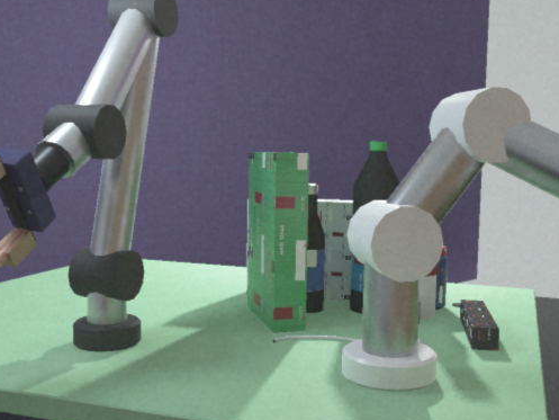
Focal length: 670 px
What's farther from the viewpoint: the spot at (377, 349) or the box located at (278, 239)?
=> the box located at (278, 239)
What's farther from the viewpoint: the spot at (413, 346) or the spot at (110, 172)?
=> the spot at (110, 172)
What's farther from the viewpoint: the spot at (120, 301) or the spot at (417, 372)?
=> the spot at (120, 301)
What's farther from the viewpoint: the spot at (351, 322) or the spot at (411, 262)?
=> the spot at (351, 322)
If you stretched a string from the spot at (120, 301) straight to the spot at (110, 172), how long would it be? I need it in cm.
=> 18.9 centimetres
